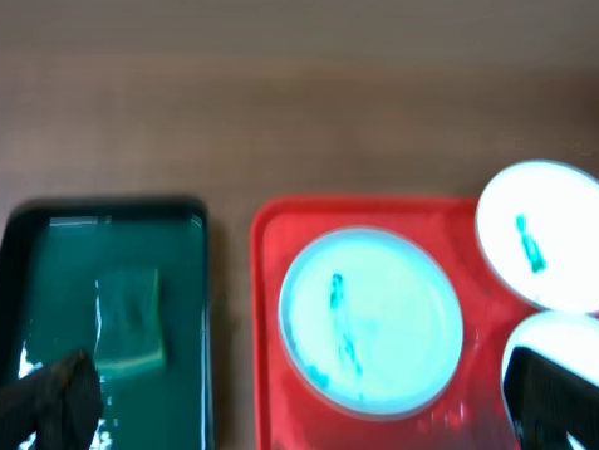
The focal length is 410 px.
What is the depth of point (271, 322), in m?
0.403
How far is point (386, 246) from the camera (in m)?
0.456
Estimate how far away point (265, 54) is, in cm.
57.9
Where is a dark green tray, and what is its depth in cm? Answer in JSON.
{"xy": [72, 238], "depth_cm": 42.2}
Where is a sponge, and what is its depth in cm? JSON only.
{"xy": [128, 353], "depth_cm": 35.1}
